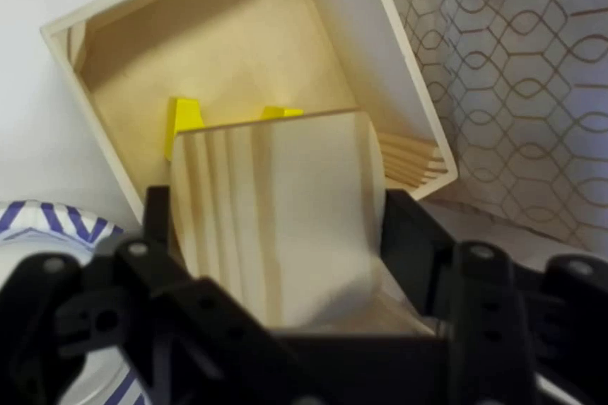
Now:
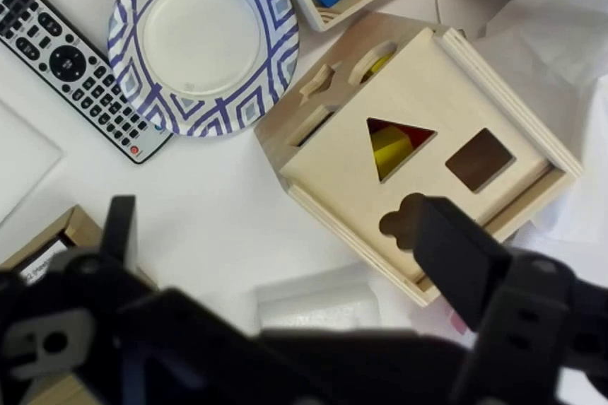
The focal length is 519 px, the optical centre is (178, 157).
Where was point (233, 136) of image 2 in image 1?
out of view
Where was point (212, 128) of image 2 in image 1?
out of view
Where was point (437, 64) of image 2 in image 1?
out of view
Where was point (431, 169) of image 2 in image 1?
out of view
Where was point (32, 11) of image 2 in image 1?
out of view
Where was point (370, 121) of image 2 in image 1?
out of view
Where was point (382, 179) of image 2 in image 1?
out of view
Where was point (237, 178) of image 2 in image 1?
out of view
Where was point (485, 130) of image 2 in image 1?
out of view
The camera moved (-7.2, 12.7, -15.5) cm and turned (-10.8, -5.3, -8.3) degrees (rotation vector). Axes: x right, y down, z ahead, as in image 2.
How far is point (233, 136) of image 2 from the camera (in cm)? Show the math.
Same point in image 1: out of view, so can't triangulate
Depth ≈ 46.0 cm
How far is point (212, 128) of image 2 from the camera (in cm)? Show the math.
Same point in image 1: out of view, so can't triangulate
Depth ≈ 43.2 cm
